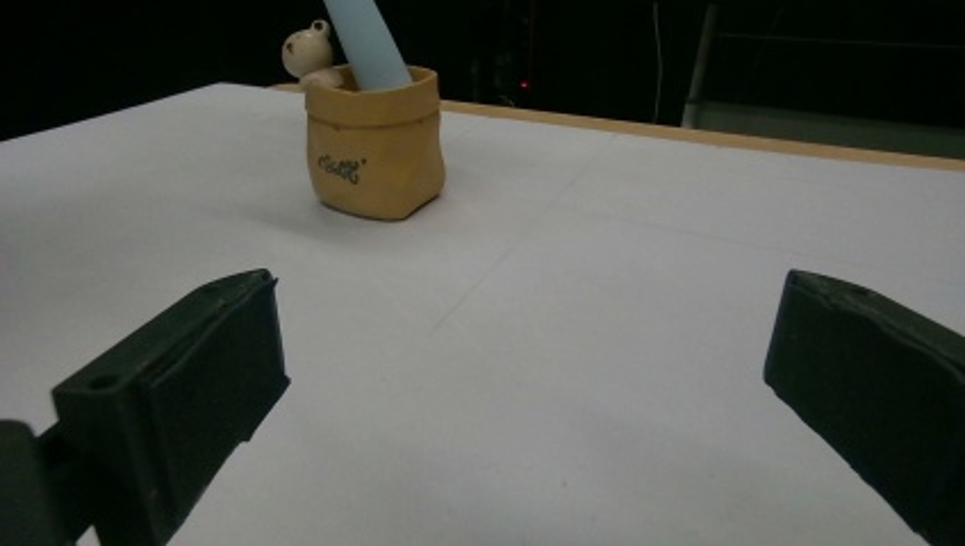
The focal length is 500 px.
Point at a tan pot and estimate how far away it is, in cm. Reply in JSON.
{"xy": [376, 169], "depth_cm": 27.9}
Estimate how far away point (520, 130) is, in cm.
43.4
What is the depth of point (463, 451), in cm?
16.3
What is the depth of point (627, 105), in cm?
167.4
